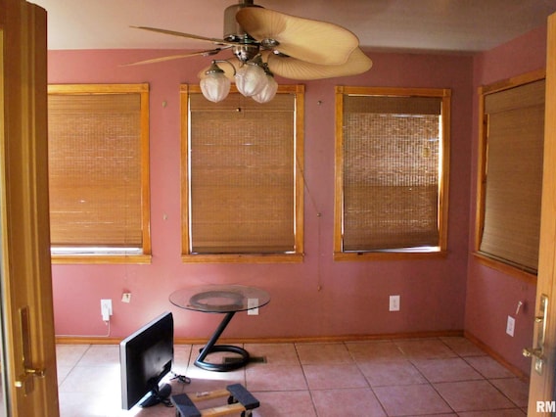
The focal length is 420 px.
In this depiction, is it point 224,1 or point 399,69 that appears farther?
point 399,69

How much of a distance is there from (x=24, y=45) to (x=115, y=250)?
2498 millimetres

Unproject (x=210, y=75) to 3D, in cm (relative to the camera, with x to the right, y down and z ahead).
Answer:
(-28, -55, 175)

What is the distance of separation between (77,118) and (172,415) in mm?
2259

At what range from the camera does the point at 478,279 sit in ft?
11.3

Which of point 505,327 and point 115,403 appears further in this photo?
point 505,327

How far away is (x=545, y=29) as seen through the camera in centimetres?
272

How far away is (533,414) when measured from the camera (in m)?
1.44

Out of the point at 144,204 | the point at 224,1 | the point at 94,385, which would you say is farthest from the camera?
the point at 144,204

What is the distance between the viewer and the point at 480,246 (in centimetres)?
343

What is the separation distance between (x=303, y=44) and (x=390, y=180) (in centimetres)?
215

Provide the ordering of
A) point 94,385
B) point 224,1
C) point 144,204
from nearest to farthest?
point 224,1 → point 94,385 → point 144,204

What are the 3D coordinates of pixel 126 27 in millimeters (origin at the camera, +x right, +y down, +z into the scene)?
(-1004, -1199, 2792)

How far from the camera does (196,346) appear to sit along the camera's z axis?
340 cm

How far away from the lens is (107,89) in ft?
10.7

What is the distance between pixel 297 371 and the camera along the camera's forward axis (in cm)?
302

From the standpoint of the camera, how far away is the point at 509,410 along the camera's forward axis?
257cm

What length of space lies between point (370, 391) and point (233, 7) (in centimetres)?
240

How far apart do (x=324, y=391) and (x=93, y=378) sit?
157 cm

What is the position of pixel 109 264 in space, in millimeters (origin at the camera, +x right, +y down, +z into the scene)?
(-1353, 451, 3366)

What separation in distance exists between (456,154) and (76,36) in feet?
9.95

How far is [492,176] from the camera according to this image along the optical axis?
128 inches

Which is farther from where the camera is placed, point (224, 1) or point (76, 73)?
point (76, 73)
